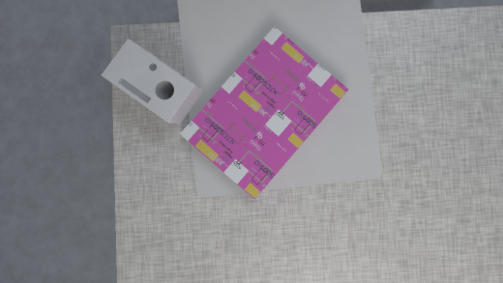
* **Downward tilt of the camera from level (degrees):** 86
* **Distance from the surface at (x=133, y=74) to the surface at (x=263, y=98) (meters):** 0.207
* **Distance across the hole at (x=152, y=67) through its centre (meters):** 0.012
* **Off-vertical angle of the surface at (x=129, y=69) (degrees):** 90
